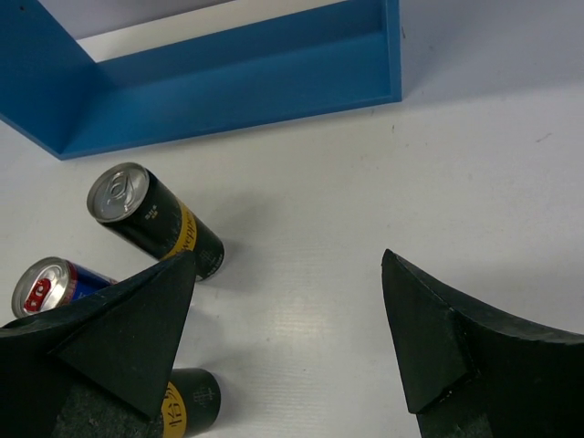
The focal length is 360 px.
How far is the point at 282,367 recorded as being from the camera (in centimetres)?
32.7

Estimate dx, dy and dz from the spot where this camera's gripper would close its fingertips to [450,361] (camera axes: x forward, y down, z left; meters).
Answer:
(-0.069, 0.014, -0.039)

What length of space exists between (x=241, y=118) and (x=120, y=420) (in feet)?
1.37

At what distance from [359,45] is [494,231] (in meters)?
0.29

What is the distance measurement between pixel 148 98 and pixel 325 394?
1.560 feet

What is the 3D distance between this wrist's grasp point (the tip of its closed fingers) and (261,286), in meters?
0.23

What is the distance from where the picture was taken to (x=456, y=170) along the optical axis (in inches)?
14.34

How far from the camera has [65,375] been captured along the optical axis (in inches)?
2.71

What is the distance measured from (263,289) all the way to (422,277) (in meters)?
0.27

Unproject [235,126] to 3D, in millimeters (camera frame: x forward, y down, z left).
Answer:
(468, -119, 83)

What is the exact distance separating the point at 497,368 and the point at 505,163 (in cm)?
34.8

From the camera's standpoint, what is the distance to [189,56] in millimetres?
556

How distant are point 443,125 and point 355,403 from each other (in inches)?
11.61

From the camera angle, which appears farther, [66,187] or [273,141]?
[66,187]

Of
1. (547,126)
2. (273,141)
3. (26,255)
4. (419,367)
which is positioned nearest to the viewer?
(419,367)

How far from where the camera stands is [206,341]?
0.36 metres

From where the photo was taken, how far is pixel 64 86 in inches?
21.51

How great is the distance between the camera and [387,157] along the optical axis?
39.3 cm

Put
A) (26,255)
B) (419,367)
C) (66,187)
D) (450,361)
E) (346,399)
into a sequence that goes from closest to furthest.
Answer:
(450,361), (419,367), (346,399), (26,255), (66,187)

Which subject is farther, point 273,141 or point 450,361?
point 273,141

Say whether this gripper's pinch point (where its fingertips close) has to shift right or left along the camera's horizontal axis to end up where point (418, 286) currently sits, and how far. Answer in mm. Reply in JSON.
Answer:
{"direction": "right", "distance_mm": 40}

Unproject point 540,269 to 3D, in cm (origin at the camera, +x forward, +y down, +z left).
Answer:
(30.5, 4.5, -20.7)

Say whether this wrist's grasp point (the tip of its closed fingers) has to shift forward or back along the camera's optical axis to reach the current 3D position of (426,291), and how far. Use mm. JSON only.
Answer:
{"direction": "back", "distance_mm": 51}

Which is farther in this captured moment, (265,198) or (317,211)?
(265,198)

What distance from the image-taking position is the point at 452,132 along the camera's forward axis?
1.261 ft

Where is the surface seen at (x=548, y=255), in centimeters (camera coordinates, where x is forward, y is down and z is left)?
(30.8, 3.4, -21.6)

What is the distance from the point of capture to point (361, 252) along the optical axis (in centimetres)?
35.4
